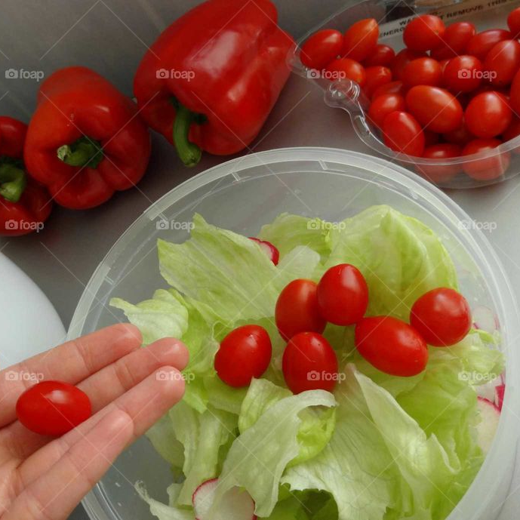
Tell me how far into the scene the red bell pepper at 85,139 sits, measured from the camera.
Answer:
58.9 cm.
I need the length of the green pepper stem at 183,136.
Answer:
3.9 cm.
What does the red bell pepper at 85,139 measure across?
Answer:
7.7 cm.
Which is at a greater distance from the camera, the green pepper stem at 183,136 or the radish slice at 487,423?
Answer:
The green pepper stem.
